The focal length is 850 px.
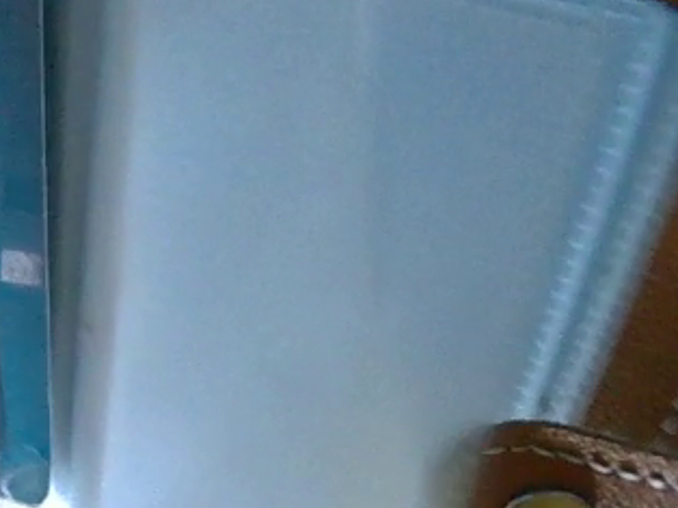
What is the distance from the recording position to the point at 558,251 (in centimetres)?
9.0

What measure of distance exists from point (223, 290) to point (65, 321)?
0.081ft

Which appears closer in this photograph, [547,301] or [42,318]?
[547,301]

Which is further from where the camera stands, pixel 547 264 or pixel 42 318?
pixel 42 318

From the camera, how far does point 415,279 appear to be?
9.6cm

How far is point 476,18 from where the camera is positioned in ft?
0.286

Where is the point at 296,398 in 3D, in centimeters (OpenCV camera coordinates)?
(-0.5, 1.8, 10.5)

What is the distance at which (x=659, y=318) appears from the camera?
0.098 metres

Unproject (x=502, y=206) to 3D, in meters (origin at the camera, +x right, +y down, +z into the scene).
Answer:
(0.016, -0.005, 0.091)

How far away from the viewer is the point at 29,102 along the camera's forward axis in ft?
0.335

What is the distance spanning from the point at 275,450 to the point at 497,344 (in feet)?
0.109

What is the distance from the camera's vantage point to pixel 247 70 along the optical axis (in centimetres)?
9.6

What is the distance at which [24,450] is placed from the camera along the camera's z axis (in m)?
0.121

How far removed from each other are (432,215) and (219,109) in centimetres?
2.8

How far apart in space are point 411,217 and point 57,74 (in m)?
0.046

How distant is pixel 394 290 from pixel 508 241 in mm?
14

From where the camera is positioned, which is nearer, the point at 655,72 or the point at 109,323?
the point at 655,72

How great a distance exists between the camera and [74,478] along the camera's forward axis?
0.123 metres

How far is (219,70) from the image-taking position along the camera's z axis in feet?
0.319

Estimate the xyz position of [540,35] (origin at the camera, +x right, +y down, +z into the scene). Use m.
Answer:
(0.019, -0.021, 0.086)
